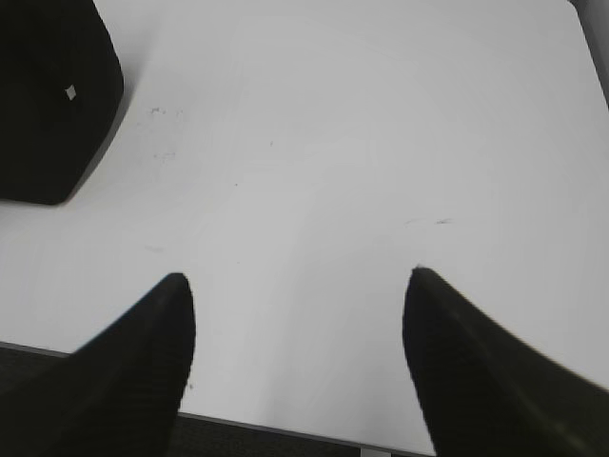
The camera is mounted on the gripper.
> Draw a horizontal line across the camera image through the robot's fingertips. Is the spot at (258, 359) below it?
yes
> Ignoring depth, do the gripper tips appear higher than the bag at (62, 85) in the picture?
no
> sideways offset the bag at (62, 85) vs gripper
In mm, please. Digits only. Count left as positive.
171
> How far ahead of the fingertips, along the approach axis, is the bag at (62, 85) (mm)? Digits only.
258
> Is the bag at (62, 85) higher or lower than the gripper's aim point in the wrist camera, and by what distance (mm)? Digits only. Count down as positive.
-14
